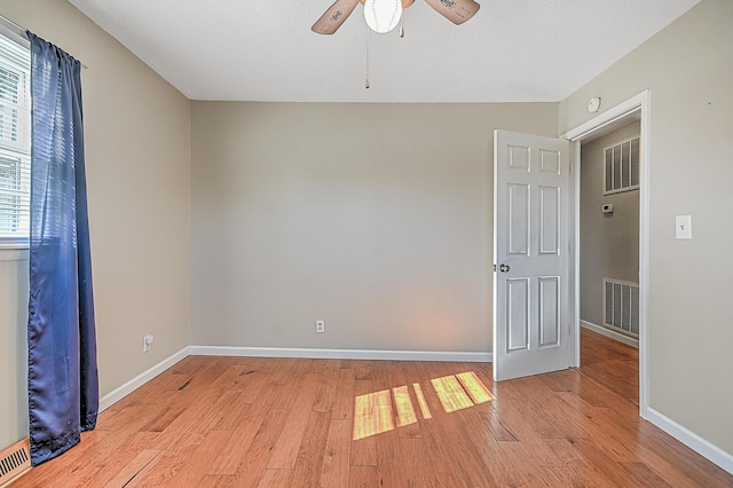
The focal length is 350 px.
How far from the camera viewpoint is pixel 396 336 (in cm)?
340

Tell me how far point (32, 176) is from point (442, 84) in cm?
277

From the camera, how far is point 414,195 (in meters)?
3.37

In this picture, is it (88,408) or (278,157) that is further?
(278,157)

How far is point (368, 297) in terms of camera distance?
11.2 ft

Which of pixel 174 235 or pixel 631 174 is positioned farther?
pixel 631 174

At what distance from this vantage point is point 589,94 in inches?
112

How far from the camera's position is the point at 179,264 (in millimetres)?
3275

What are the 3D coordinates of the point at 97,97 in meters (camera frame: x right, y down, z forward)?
(-1.73, -0.94, 2.29)

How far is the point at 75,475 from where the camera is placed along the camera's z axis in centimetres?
170

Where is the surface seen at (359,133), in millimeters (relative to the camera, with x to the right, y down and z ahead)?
(-71, -1056, 3385)

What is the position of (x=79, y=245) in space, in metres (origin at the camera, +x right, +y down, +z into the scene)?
(-1.61, 0.01, 1.99)

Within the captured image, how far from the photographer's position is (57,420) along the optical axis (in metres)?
1.85

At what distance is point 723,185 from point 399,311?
2384 millimetres

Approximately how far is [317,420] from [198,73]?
2774mm

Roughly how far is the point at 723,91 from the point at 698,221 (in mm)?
675

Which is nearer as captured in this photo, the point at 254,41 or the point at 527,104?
the point at 254,41

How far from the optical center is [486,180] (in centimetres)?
334

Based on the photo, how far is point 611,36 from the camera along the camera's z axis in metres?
2.26

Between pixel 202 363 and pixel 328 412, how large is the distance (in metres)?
1.54

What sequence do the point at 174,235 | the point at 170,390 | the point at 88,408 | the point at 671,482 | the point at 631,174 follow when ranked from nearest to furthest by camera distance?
1. the point at 671,482
2. the point at 88,408
3. the point at 170,390
4. the point at 174,235
5. the point at 631,174

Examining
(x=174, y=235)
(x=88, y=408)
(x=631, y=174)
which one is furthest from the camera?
(x=631, y=174)

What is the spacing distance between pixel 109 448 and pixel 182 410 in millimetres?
457
